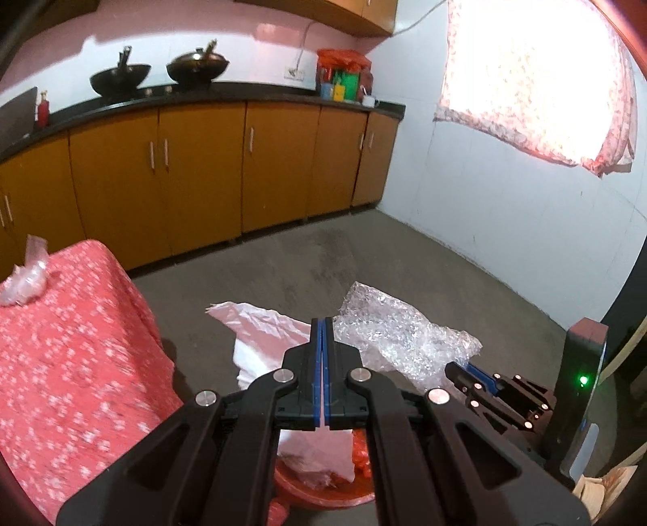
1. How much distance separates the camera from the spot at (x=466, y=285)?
126.8 centimeters
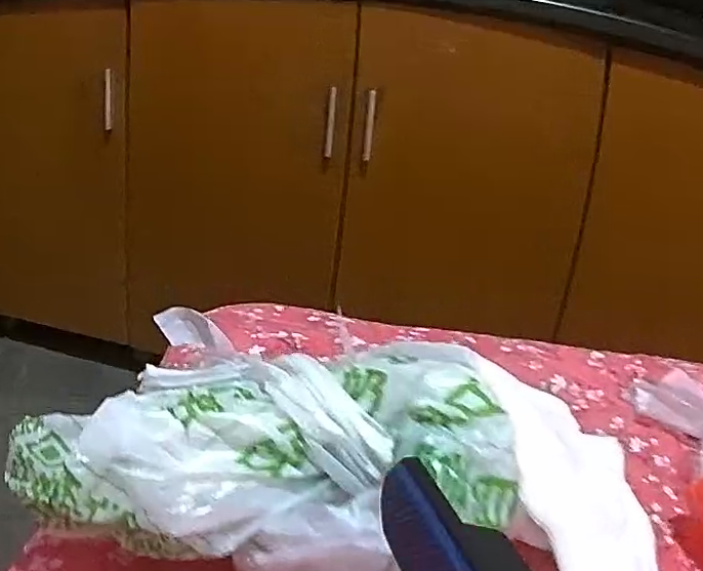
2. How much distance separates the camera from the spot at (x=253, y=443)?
18.7 centimeters
